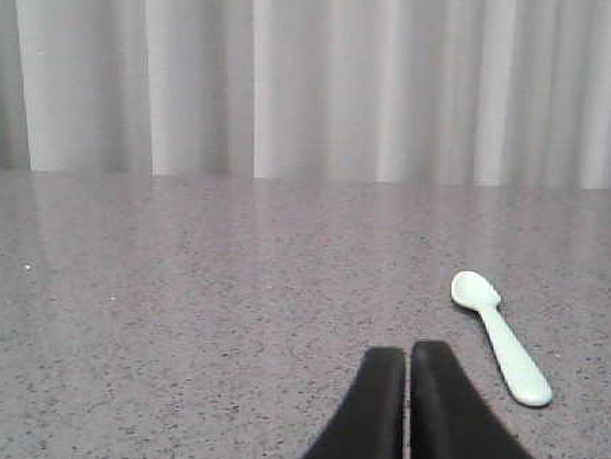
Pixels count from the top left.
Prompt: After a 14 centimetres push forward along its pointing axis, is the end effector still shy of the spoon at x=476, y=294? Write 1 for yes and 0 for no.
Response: 1

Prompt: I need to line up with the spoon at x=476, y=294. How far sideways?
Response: Right: 0.057 metres

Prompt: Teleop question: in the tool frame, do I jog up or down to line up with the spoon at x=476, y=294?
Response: Down

